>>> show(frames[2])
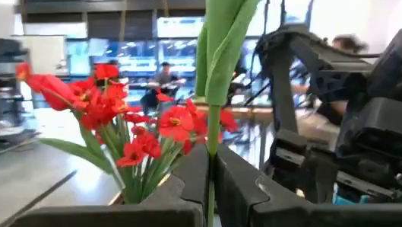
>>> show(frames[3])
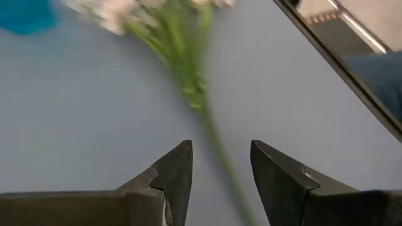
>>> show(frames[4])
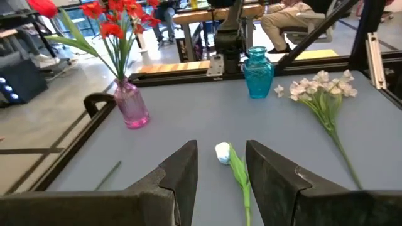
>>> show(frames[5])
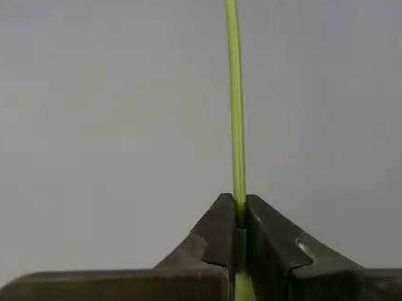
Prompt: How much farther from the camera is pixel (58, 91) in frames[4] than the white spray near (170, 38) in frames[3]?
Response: 281.9 centimeters

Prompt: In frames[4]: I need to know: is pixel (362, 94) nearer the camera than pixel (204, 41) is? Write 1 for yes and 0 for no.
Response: 1

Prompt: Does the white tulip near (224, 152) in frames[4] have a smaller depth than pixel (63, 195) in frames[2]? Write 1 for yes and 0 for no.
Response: 1

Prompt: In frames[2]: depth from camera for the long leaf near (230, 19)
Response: 8.7 centimeters

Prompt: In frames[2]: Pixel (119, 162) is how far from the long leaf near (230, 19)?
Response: 25.4 centimeters

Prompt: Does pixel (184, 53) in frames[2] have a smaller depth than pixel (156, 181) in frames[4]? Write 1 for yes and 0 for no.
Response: 0

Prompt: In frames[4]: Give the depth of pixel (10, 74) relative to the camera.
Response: 268.7 centimeters

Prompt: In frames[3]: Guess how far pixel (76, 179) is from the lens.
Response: 15.2 centimeters

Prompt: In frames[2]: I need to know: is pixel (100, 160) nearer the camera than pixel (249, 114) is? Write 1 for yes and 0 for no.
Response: 1

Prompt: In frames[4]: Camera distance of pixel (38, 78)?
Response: 304.0 centimeters

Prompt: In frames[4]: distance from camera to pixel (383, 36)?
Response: 272.7 centimeters

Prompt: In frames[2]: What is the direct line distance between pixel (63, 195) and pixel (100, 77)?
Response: 233.6 centimeters

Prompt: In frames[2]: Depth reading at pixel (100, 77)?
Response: 32.5 centimeters

